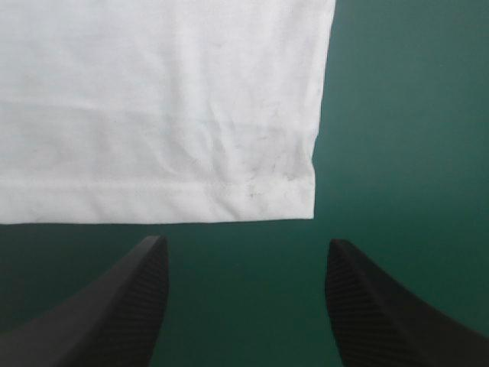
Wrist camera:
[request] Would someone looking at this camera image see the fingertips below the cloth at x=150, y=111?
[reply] Yes.
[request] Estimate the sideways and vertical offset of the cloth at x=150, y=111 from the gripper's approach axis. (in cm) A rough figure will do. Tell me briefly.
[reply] Go 5 centimeters to the left and 3 centimeters up.
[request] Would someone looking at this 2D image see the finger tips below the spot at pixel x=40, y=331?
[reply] No.
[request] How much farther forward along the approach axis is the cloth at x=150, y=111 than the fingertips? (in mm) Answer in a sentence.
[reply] In the gripper's forward direction, the gap from the tips to the cloth at x=150, y=111 measures 79 millimeters.
